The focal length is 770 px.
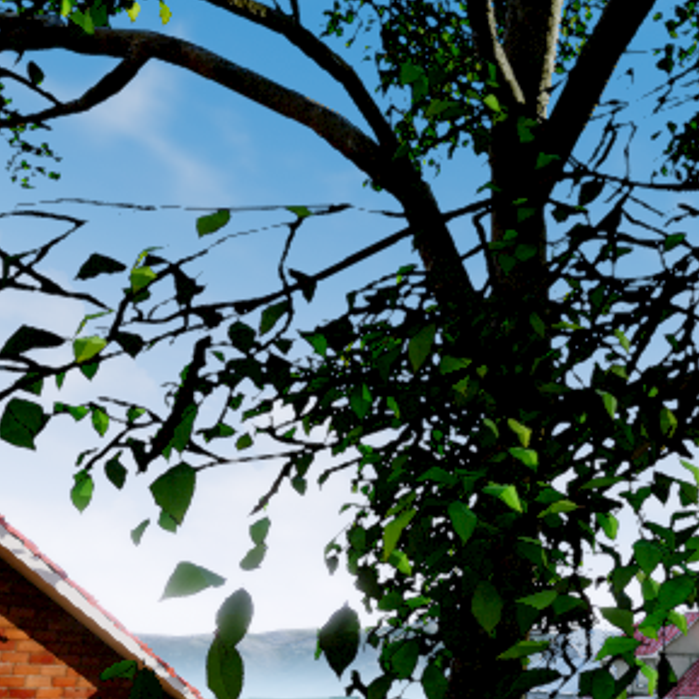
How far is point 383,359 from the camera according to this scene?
192 cm

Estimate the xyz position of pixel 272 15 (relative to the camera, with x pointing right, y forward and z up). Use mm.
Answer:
(-549, 8122, 2888)

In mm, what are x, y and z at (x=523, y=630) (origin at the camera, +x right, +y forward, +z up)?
(330, 1364, -534)

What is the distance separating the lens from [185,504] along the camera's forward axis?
1347 mm

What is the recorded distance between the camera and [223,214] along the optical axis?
1.87m

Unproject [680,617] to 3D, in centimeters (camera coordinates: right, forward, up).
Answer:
(95, 198, -77)

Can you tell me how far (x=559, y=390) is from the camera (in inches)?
96.5

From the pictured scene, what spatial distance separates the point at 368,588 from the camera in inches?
84.7

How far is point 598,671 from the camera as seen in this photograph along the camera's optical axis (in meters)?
1.73

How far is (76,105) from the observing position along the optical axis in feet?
38.2

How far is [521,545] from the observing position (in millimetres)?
1686

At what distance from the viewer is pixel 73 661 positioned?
936 cm
